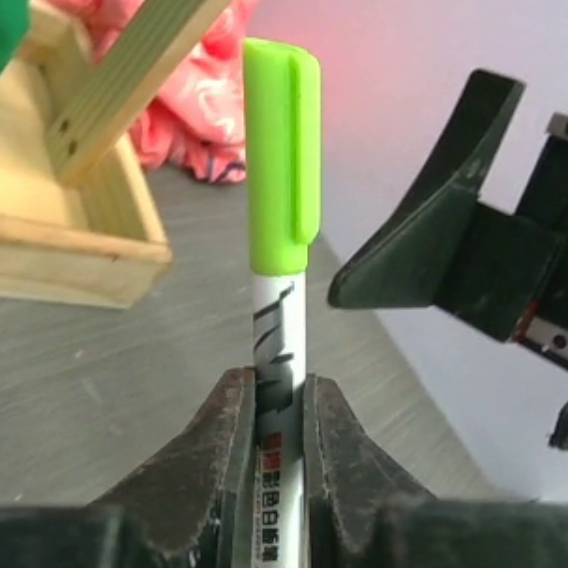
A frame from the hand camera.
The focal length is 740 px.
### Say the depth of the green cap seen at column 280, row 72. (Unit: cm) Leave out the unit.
12.3

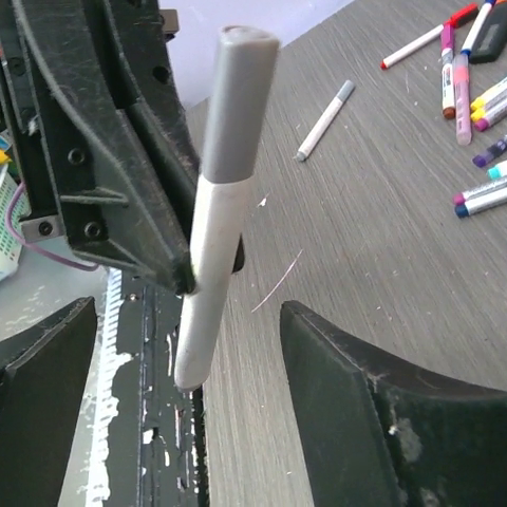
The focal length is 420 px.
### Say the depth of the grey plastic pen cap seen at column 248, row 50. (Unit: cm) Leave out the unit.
7.9

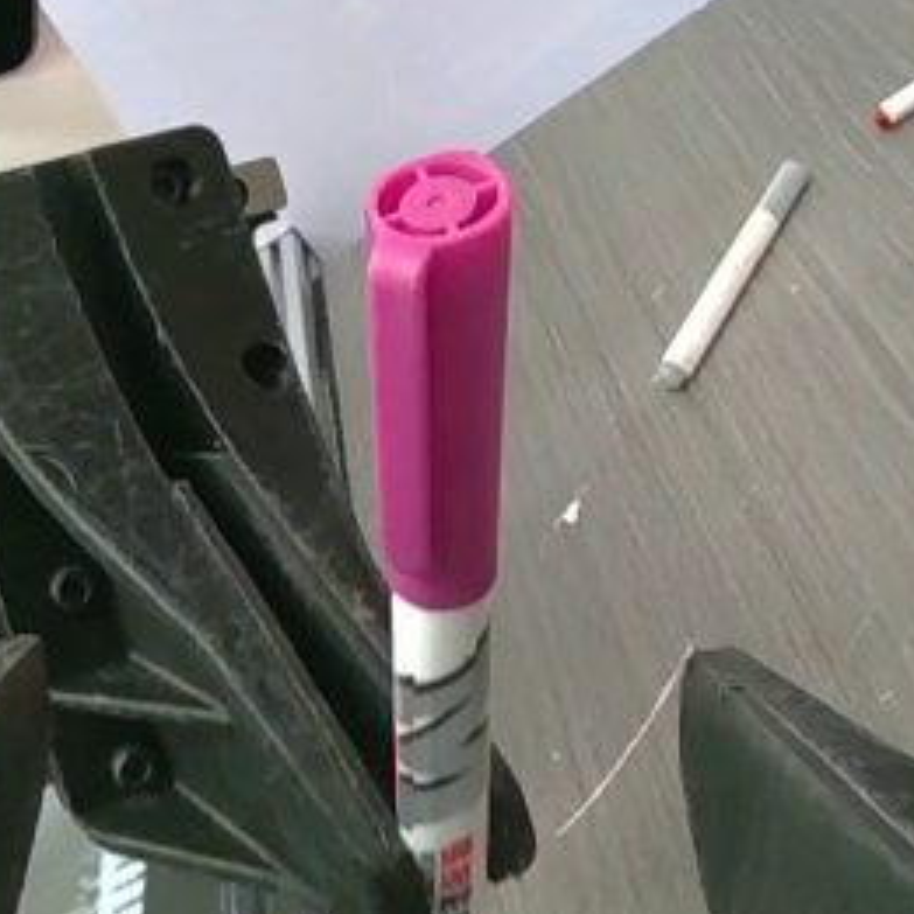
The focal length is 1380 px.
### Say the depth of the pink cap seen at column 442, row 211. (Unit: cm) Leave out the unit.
10.9

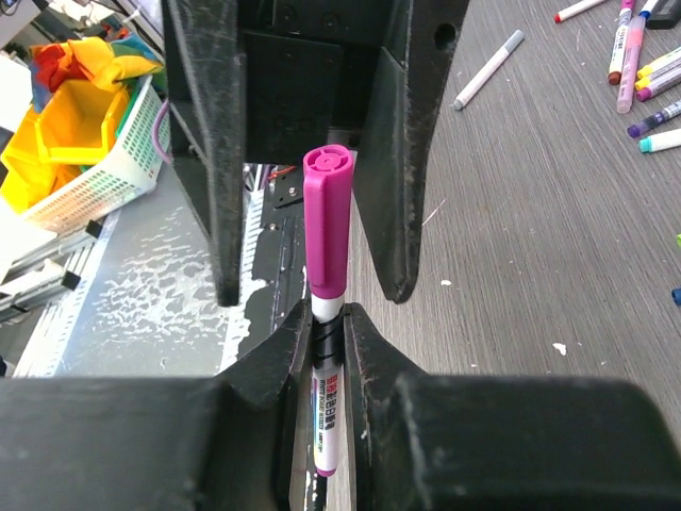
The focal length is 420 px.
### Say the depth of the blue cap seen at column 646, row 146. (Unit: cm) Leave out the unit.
33.9

